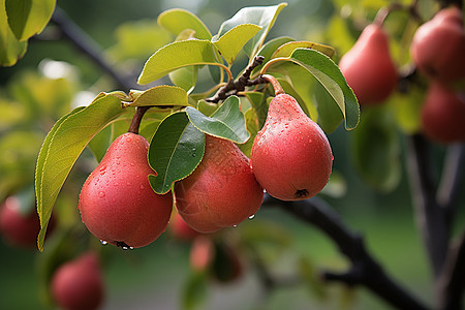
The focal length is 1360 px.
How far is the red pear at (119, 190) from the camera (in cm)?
80.9
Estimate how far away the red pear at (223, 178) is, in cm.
81.9
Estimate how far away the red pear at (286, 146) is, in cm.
80.5
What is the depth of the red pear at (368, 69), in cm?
107.3
